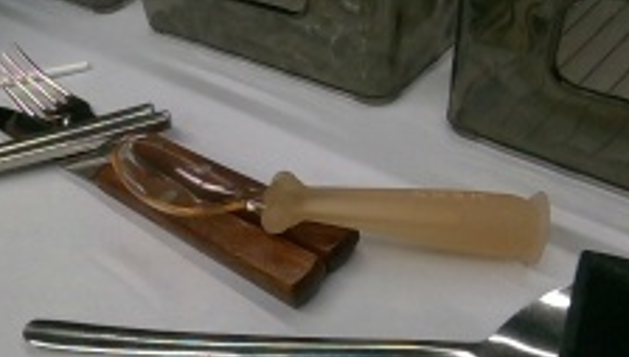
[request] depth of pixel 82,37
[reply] 12.7 in
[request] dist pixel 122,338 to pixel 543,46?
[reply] 6.0 in
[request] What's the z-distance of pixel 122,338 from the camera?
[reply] 6.8 in
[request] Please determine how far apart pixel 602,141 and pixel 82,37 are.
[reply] 9.9 in
